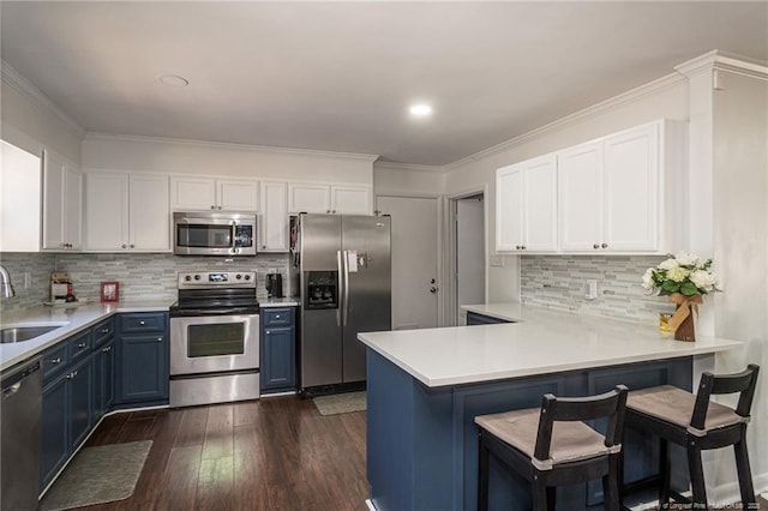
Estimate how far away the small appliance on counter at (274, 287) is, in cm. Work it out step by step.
Endpoints: (274, 273), (274, 298)
Physical size ≈ 26.3 cm
Apparent size = 298 − 273 = 25 px
Focal length ≈ 420 px
Depth = focal length × physical size / apparent size = 420 × 26.3 / 25 = 441.8 cm
